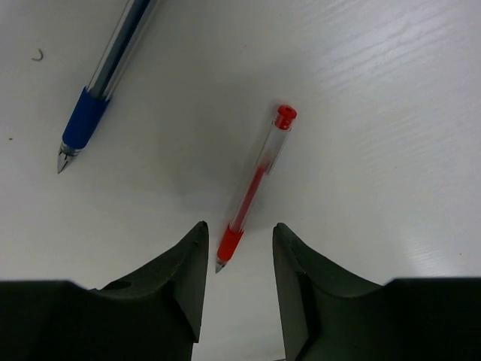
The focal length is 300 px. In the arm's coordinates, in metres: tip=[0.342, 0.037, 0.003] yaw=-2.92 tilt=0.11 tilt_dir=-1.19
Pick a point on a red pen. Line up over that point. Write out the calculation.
Red pen: at (254, 188)
Spot straight below the gripper: (241, 198)
Error right in the image ≈ 0.007 m
Error up in the image ≈ 0.008 m
Image right, in the arm's axes = (cos(yaw), sin(yaw)) = (cos(-2.92), sin(-2.92)) = (-0.976, -0.220)
Image up, in the arm's axes = (-sin(yaw), cos(yaw)) = (0.220, -0.976)
Move = error right × image right + error up × image up = 0.007 × (-0.976, -0.220) + 0.008 × (0.220, -0.976) = (-0.005, -0.009) m
Target = tip + move = (0.342, 0.037) + (-0.005, -0.009) = (0.337, 0.028) m
Distance to move = √((-0.005)² + (-0.009)²) = 0.010 m
Already lined up (within 0.02 m)? 0.010 < 0.02, so yes
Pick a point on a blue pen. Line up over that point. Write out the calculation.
Blue pen: at (105, 83)
Spot straight below the gripper: (241, 198)
Error right in the image ≈ -0.051 m
Error up in the image ≈ 0.068 m
Image right, in the arm's axes = (cos(yaw), sin(yaw)) = (cos(-2.92), sin(-2.92)) = (-0.976, -0.220)
Image up, in the arm's axes = (-sin(yaw), cos(yaw)) = (0.220, -0.976)
Move = error right × image right + error up × image up = -0.051 × (-0.976, -0.220) + 0.068 × (0.220, -0.976) = (0.065, -0.055) m
Target = tip + move = (0.342, 0.037) + (0.065, -0.055) = (0.407, -0.018) m
Distance to move = √(0.065² + (-0.055)²) = 0.085 m
Already lined up (within 0.02 m)? 0.085 ≥ 0.02, so no
